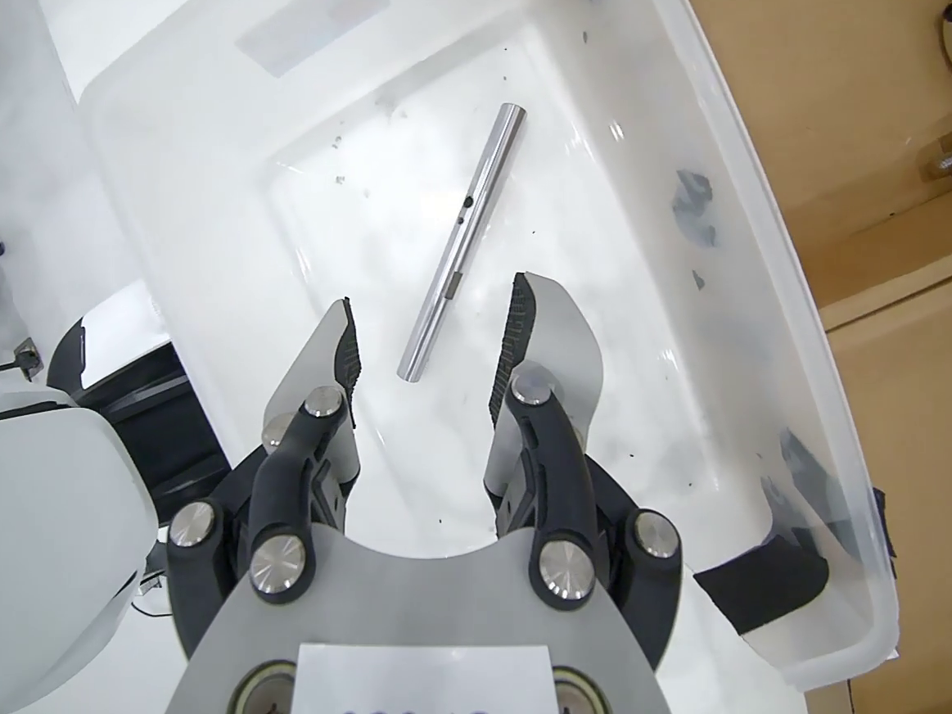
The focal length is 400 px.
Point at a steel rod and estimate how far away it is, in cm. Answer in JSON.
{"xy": [464, 236], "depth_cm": 21.5}
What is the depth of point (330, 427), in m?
0.081
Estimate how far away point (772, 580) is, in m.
0.138
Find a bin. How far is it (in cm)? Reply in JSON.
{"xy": [724, 146], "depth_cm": 10.2}
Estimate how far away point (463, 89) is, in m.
0.205
